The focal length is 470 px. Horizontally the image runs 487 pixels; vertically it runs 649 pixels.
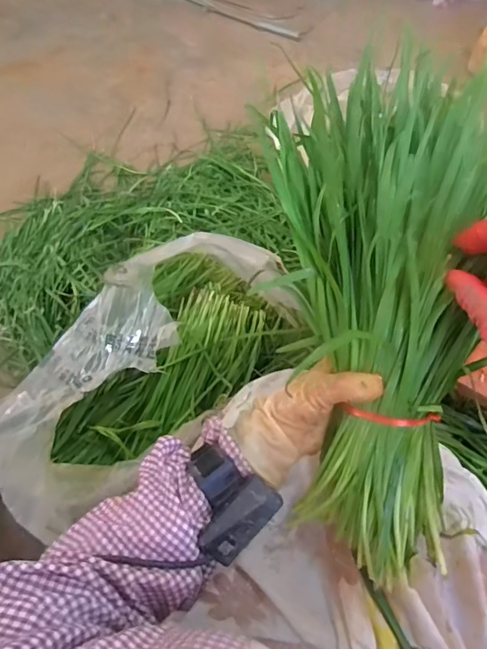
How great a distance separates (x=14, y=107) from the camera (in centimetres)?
156.1

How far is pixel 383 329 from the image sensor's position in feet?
1.244

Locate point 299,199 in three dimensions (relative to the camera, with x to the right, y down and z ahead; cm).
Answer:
(5.4, -12.1, 43.9)

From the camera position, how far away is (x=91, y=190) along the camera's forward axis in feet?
4.570

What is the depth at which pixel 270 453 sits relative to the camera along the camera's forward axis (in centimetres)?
42.5

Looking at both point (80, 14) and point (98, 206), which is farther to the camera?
point (80, 14)

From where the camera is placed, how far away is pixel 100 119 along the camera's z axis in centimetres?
154.7

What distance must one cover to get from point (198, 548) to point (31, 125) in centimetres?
156.5

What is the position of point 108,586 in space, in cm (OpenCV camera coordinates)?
(-10.0, 19.5, 36.7)

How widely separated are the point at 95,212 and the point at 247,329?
0.687m

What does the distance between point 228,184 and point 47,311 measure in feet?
1.948

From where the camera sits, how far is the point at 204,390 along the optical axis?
2.787 feet

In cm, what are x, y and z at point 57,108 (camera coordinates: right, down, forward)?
(-63.1, -74.0, 157.4)

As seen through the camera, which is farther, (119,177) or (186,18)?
(186,18)

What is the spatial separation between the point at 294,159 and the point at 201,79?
1.382 meters

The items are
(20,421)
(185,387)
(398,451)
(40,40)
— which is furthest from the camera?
(40,40)

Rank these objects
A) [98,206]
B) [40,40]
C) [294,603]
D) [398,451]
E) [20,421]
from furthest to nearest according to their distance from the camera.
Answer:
1. [40,40]
2. [98,206]
3. [20,421]
4. [294,603]
5. [398,451]

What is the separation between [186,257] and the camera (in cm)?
93.6

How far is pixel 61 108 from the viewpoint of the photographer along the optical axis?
1568 mm

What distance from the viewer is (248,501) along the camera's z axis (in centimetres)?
39.0

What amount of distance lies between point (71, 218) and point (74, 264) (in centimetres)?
20.4

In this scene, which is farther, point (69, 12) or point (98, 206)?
point (69, 12)

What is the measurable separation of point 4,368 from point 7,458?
1.875ft
